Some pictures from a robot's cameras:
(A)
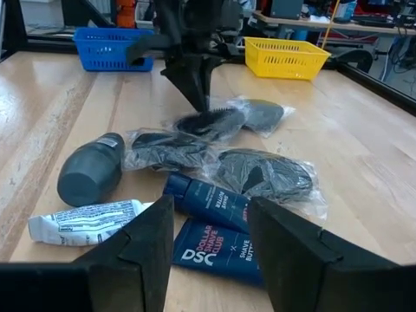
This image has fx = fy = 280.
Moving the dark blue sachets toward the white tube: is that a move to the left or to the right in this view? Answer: left
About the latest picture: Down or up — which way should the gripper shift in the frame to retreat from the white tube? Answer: up
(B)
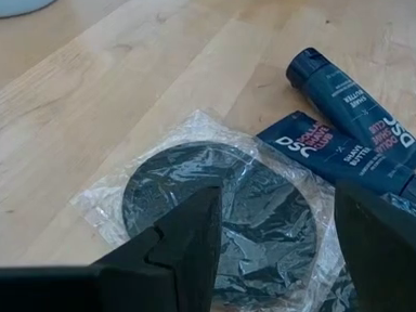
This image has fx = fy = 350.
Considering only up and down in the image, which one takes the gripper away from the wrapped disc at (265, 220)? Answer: up
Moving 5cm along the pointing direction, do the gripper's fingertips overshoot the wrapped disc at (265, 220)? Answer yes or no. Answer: yes
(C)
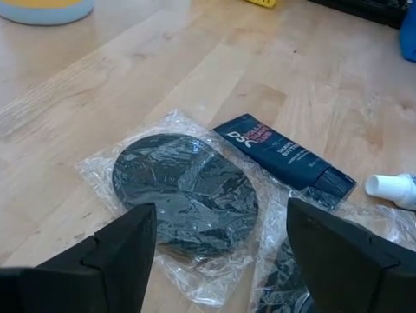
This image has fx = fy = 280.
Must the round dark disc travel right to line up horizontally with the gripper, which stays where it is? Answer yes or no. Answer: yes
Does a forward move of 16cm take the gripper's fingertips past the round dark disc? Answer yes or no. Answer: yes
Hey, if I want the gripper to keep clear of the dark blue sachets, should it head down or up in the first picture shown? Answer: up
